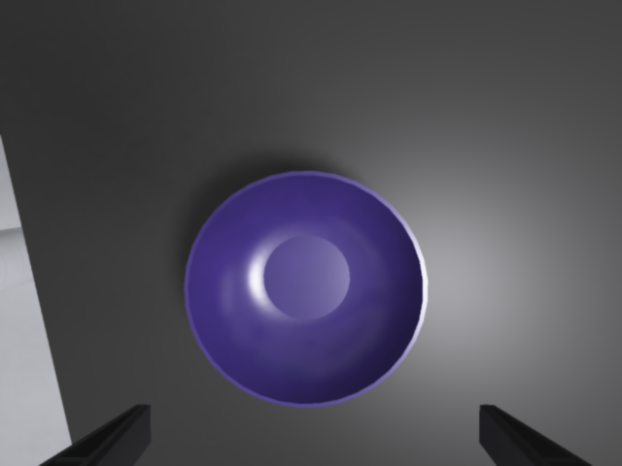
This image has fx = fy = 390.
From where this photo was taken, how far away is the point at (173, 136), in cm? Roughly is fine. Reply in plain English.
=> About 33 centimeters.
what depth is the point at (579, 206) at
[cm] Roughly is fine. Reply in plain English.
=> It's roughly 34 centimeters from the lens.
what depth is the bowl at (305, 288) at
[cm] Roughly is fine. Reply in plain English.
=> Close to 34 centimeters.
